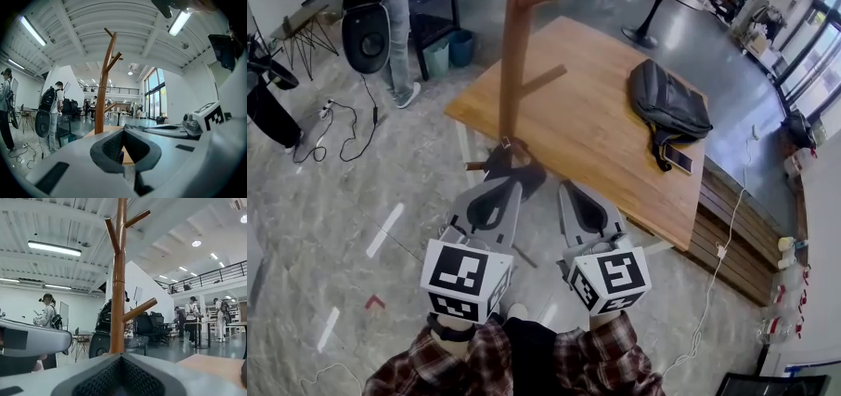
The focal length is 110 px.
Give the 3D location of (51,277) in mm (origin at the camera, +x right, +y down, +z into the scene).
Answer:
(-3243, -918, 4541)

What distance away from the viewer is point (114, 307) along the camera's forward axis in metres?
0.259

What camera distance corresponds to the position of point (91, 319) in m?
5.489

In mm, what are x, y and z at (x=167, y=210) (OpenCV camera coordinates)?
(723, -1419, 1519)

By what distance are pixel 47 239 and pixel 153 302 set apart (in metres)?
3.067

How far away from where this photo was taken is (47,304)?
199.4cm

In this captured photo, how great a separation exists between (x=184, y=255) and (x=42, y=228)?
21.802 ft

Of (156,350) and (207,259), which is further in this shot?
(207,259)

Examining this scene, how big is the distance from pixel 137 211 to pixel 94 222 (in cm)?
75.1

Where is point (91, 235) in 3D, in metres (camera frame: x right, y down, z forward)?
(-0.687, -1.354, 2.257)

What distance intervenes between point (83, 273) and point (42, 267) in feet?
5.372

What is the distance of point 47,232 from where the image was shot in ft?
6.600

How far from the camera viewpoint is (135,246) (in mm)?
2362

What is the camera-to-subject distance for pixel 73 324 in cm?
508.4

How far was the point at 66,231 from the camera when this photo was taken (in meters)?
2.077

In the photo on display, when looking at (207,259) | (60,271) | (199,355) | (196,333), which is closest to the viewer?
(199,355)

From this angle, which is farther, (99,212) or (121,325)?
(99,212)

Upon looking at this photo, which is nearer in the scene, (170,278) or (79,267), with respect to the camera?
(79,267)

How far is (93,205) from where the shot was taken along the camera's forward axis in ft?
4.973

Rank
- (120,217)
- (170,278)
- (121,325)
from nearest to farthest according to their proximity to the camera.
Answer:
(121,325) < (120,217) < (170,278)

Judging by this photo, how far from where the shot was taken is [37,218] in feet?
5.211

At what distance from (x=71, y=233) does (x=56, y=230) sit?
1.133ft

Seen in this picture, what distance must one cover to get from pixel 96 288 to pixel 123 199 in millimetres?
4760
